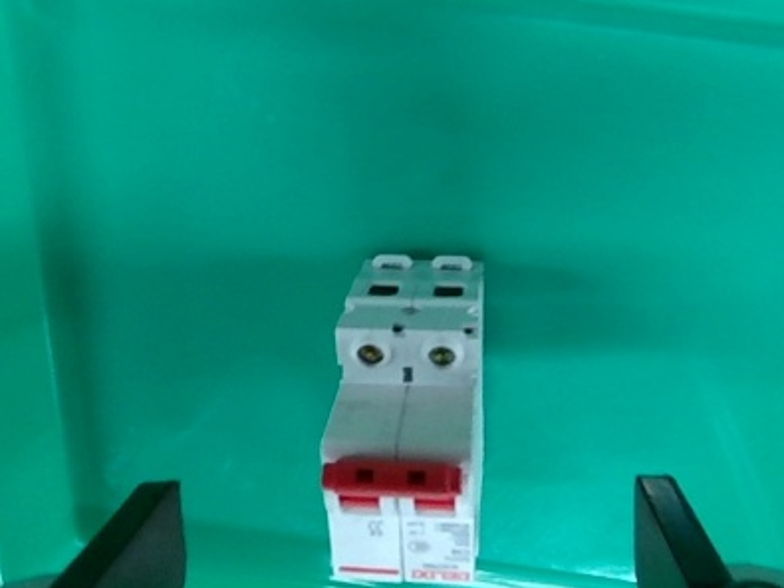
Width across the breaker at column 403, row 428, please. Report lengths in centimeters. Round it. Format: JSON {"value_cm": 4}
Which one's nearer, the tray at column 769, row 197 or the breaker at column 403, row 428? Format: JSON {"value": "breaker"}
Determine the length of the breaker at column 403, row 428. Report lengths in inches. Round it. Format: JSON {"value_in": 3}
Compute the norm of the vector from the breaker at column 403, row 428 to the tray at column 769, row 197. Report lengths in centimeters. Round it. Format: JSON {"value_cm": 12}
